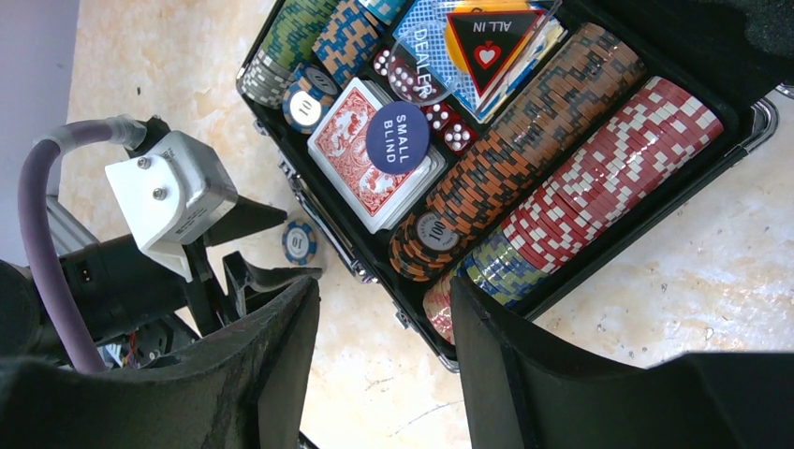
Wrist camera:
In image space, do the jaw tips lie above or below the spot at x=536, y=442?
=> The jaw tips appear above the spot at x=536, y=442 in the image.
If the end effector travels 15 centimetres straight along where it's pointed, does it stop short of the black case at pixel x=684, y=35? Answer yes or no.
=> no
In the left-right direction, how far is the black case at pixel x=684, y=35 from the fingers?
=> 13.1 centimetres to the right to line up with the black case at pixel x=684, y=35.
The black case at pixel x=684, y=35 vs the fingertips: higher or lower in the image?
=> In the image, the black case at pixel x=684, y=35 appears higher than the fingertips.
